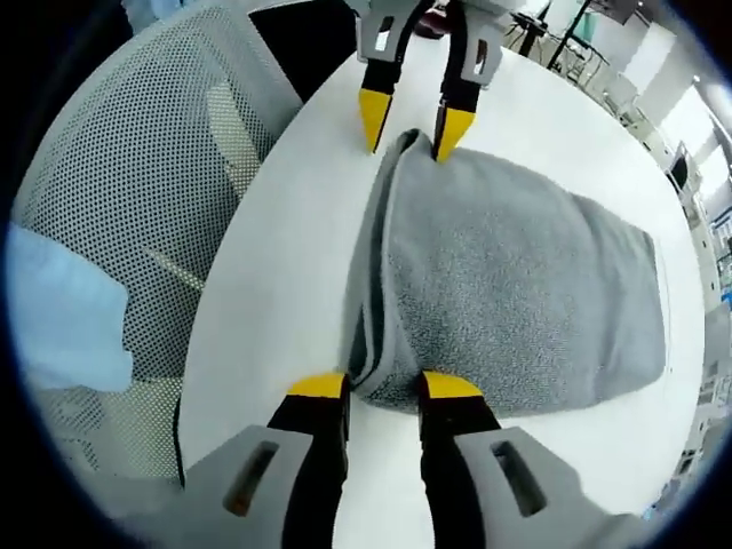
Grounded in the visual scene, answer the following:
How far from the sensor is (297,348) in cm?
12.5

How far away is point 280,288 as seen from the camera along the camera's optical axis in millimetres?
135

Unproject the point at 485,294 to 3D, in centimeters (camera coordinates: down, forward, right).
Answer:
(1.5, 12.9, 6.3)

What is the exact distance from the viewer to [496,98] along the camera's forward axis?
0.221 m

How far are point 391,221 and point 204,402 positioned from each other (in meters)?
0.168

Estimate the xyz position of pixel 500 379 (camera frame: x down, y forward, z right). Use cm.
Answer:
(6.2, 11.3, 7.0)

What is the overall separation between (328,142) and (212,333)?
16.4cm

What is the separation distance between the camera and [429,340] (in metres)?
0.122

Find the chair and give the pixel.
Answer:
(126,172)

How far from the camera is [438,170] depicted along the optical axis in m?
0.159

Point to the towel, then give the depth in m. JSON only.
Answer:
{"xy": [515, 286], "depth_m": 0.131}

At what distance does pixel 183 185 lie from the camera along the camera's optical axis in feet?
0.431

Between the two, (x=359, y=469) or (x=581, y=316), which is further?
(x=581, y=316)

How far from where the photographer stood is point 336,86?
0.204 meters

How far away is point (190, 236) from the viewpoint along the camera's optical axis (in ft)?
0.468

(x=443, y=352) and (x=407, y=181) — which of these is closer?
(x=443, y=352)

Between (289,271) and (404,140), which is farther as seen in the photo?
(404,140)

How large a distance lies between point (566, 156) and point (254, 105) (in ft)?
1.123

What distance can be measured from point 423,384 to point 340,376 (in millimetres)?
37
